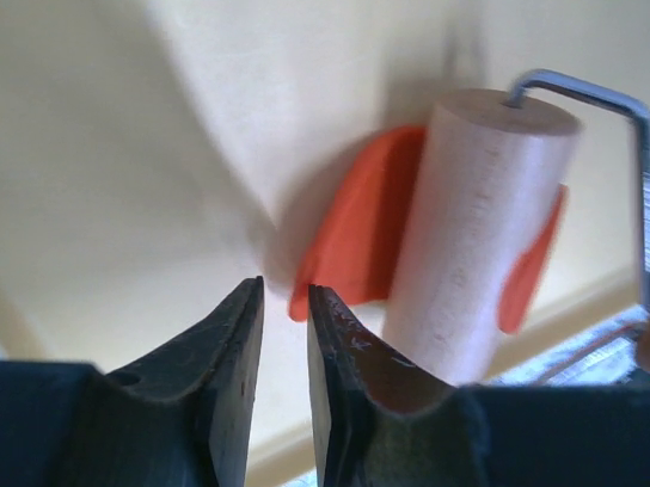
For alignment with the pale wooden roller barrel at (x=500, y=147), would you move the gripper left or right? Confirmed: right.
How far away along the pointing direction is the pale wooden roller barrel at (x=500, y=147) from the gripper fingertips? It's 20 mm.
